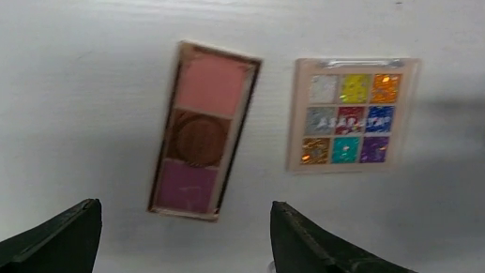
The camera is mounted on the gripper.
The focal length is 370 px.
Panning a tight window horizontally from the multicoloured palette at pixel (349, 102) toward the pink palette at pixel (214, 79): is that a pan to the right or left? left
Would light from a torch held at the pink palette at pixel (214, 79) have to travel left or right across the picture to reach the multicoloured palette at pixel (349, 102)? right
